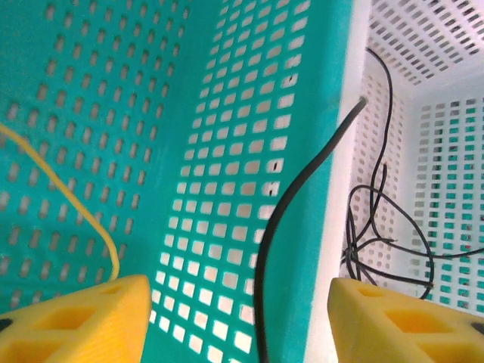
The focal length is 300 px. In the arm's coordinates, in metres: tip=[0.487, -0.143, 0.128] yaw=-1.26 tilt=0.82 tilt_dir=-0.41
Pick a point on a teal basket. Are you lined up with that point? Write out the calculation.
Teal basket: at (177, 113)
Where the gripper would land if lowered straight down: (140, 258)
Error right in the picture ≈ 0.017 m
Error up in the picture ≈ 0.092 m
Picture right, in the arm's axes = (cos(yaw), sin(yaw)) = (cos(-1.26), sin(-1.26)) = (0.306, -0.952)
Picture up, in the arm's axes = (-sin(yaw), cos(yaw)) = (0.952, 0.306)
Move = error right * picture right + error up * picture up = 0.017 * (0.306, -0.952) + 0.092 * (0.952, 0.306) = (0.093, 0.012) m
New position = tip + move = (0.487, -0.143) + (0.093, 0.012) = (0.580, -0.131) m
Distance to move = sqrt(0.093^2 + 0.012^2) = 0.094 m
Lined up (within 0.02 m)? 0.094 >= 0.02, so no
